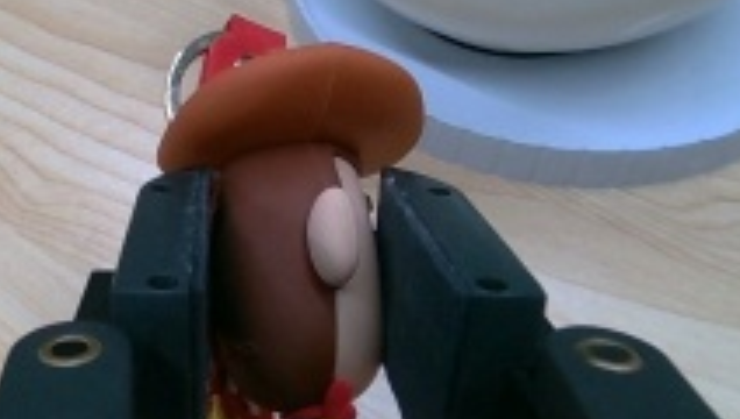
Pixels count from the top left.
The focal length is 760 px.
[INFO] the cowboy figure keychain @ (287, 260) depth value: 9.5 centimetres.
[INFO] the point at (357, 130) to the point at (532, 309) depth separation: 3.1 centimetres.
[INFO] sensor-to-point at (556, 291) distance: 19.9 centimetres.
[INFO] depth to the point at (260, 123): 10.1 centimetres.
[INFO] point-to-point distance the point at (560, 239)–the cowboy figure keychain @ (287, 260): 12.8 centimetres.
